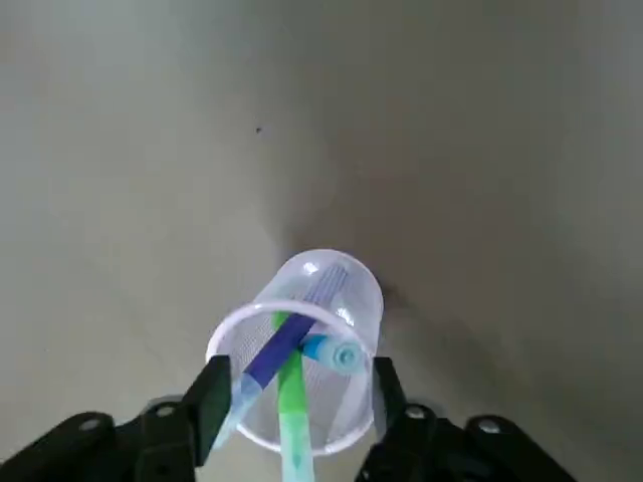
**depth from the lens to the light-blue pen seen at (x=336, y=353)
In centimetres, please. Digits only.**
18.2

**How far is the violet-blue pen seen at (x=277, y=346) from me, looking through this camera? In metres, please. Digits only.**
0.217

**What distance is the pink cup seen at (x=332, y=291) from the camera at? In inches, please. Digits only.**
8.8

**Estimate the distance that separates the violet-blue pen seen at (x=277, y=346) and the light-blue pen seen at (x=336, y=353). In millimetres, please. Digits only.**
48

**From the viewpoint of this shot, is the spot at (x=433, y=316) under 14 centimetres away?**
No.

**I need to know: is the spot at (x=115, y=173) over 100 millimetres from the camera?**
Yes.

